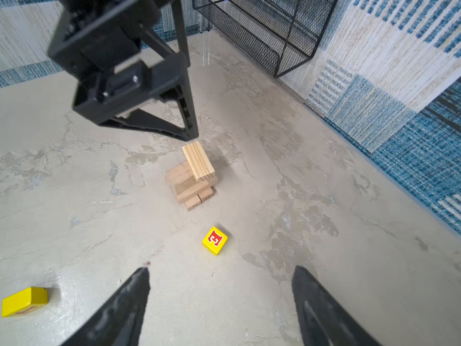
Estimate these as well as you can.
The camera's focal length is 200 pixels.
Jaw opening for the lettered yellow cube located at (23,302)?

2.7 centimeters

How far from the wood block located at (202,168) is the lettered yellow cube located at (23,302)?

25.6 centimeters

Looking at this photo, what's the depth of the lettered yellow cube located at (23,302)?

22.6 centimeters

